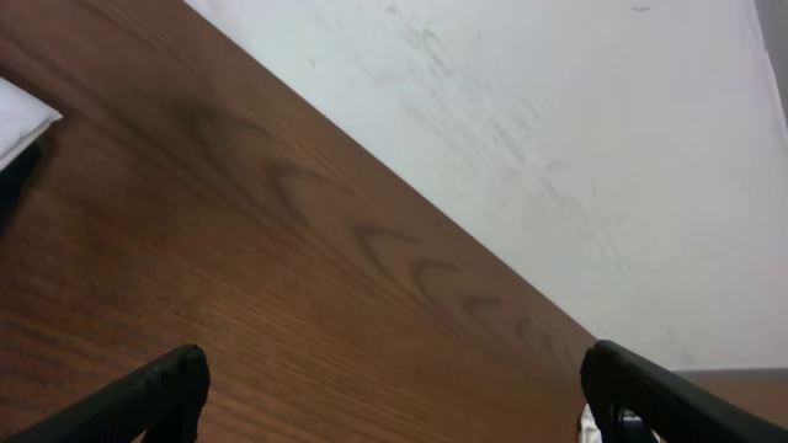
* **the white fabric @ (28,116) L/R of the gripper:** Left
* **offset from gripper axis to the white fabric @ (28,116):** Left 0.189 meters / up 0.032 meters
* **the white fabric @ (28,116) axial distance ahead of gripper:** 0.135 meters
